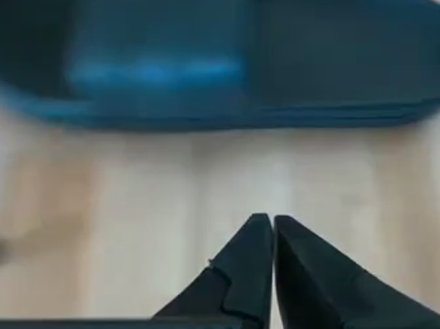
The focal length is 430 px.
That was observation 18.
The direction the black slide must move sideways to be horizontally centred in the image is right.
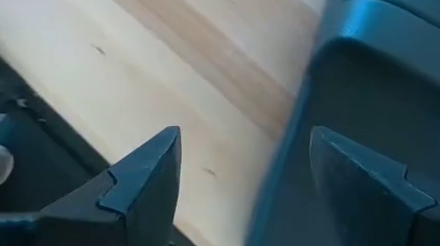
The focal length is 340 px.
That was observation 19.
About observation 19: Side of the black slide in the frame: right.
